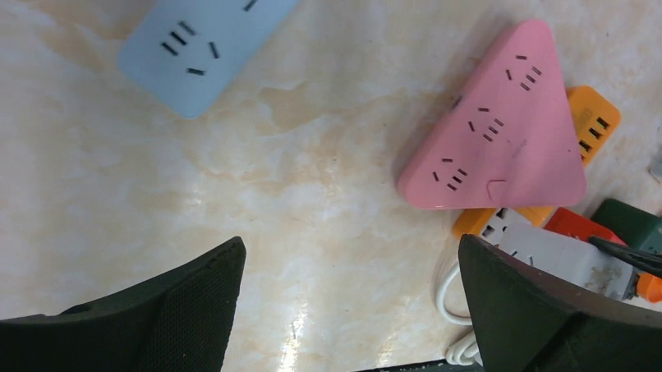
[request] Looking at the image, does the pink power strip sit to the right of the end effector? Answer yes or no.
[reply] yes
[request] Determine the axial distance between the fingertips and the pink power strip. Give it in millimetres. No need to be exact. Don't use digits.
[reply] one hundred two millimetres
